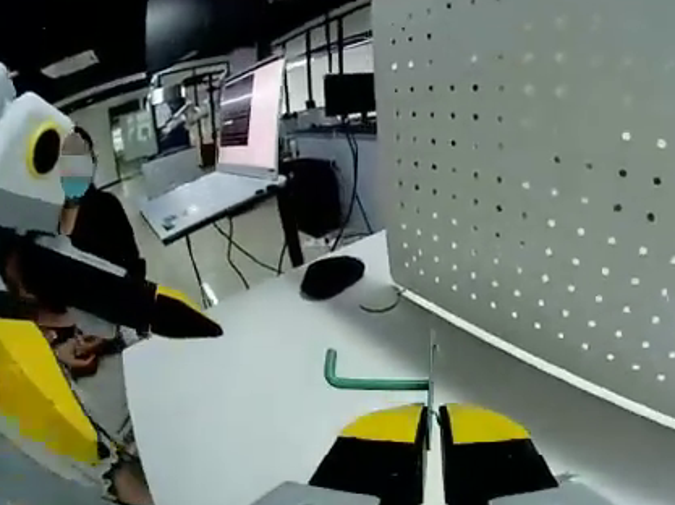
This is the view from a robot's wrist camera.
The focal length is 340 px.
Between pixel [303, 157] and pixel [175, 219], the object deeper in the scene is pixel [303, 157].
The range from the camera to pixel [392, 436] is 8.0cm.
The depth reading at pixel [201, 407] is 32.1cm.
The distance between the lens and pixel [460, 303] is 35.4cm.
